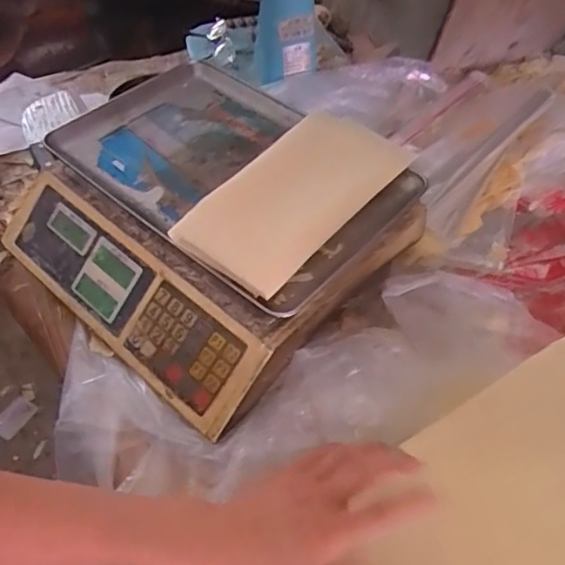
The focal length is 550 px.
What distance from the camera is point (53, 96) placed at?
82.4 centimetres

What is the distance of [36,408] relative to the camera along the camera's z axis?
3.221 feet

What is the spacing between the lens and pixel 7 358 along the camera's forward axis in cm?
103.4

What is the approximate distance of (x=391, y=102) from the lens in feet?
2.54

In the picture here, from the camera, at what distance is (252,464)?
0.45 metres

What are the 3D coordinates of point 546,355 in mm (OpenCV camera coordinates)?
(234, 65, 507)

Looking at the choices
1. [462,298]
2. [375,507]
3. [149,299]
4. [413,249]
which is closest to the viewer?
[375,507]

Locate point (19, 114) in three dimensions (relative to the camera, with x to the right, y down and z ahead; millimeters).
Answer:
(-390, -249, 798)

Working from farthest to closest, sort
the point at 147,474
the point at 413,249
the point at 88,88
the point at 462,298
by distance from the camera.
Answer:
the point at 88,88, the point at 413,249, the point at 462,298, the point at 147,474

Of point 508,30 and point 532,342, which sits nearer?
point 532,342

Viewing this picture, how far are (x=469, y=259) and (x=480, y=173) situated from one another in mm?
127

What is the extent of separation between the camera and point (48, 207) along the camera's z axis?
57.1 centimetres

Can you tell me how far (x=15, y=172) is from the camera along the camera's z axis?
72.7 cm

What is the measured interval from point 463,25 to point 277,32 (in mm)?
261

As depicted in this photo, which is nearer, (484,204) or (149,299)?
(149,299)

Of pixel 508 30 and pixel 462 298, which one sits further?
pixel 508 30

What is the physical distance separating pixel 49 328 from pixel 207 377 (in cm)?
20.4

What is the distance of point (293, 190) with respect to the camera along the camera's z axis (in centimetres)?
51.3

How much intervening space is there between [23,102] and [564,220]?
755mm

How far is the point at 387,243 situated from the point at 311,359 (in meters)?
0.16

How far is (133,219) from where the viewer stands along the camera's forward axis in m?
0.53

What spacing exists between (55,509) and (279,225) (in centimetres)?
28.0

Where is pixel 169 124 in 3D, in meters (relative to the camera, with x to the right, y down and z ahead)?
(-0.126, -0.175, 0.609)
